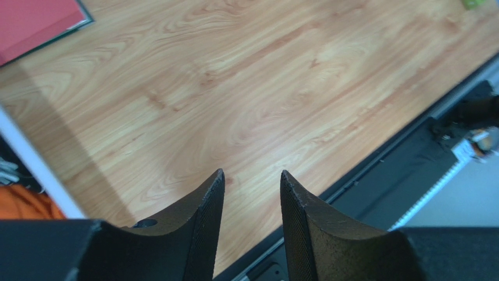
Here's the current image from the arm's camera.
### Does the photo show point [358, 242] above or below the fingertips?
In the photo, point [358, 242] is below the fingertips.

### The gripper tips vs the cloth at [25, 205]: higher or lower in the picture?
The gripper tips are higher in the picture.

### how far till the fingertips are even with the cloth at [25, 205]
About 4.0 cm, forward only.

